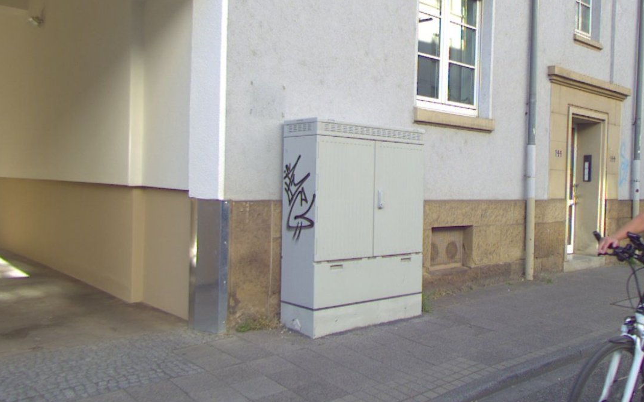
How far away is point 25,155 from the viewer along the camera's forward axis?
9439 mm

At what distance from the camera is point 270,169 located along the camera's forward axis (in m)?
5.50

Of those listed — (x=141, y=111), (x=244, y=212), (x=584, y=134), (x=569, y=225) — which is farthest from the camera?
(x=584, y=134)

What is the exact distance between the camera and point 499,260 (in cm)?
778

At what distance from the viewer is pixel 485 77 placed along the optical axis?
762cm

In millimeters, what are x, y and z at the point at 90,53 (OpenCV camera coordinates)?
(-2713, -1680, 7236)

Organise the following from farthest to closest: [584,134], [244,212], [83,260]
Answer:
1. [584,134]
2. [83,260]
3. [244,212]

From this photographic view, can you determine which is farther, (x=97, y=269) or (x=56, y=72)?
(x=56, y=72)

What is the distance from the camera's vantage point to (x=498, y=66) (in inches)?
301

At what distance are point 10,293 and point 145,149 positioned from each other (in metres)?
2.16

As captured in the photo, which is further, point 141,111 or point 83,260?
point 83,260

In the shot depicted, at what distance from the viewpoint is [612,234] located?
331cm

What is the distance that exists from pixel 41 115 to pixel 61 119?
0.92m

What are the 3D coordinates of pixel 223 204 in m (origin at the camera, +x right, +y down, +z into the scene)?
(-0.83, 0.03, 5.18)

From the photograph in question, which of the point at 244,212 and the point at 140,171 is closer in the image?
the point at 244,212

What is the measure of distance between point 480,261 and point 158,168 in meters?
4.07

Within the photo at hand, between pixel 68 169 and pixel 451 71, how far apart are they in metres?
5.16

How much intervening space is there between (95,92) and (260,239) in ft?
10.1

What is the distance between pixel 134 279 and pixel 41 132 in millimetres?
3528

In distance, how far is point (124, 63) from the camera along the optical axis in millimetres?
6431

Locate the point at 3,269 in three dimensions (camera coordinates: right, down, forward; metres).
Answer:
(-4.17, 0.87, 8.22)

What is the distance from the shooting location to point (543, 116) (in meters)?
8.39

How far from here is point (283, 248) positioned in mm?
5531
